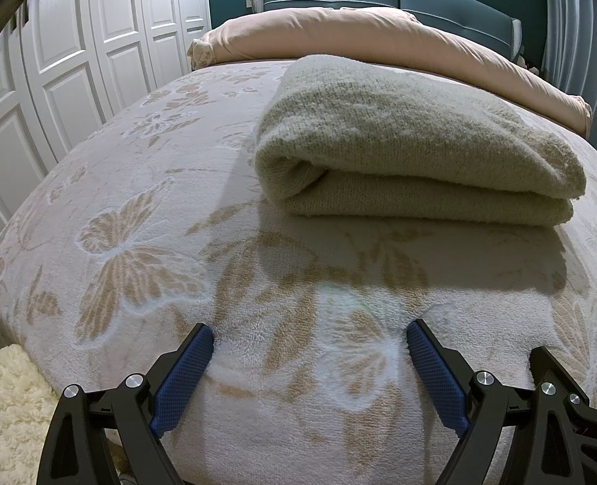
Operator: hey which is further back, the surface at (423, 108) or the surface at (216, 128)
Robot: The surface at (216, 128)
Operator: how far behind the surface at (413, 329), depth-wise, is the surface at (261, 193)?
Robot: 7 cm
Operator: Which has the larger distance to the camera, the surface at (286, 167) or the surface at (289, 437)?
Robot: The surface at (286, 167)
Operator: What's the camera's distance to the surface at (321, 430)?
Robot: 7 cm
